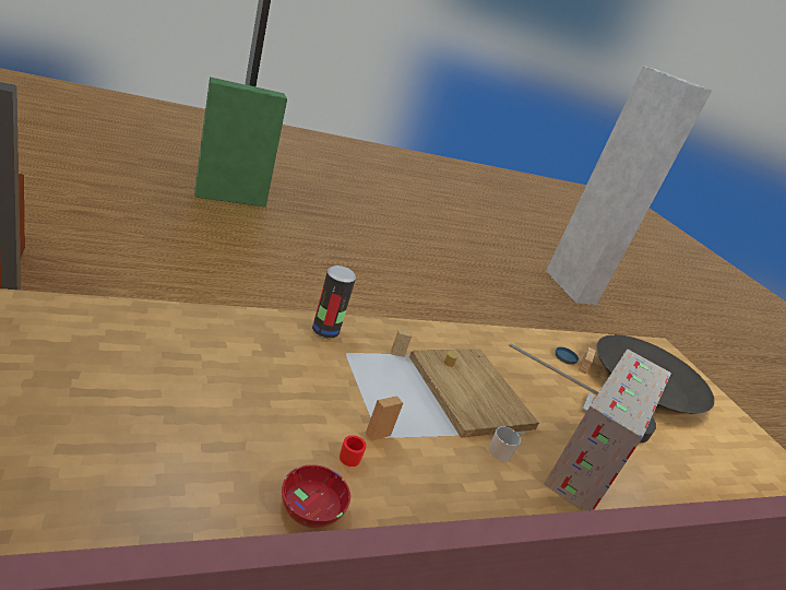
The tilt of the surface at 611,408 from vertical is 90 degrees.
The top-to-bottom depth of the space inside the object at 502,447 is 3.5 cm.
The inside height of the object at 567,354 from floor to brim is 0.7 cm.
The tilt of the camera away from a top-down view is 62 degrees.
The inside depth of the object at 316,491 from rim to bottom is 2.1 cm.
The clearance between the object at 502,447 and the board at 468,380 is 1.9 cm.
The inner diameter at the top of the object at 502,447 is 4.0 cm.
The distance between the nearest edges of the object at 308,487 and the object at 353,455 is 4.3 cm.
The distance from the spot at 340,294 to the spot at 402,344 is 15.8 cm.
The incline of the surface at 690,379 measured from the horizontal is 37 degrees.
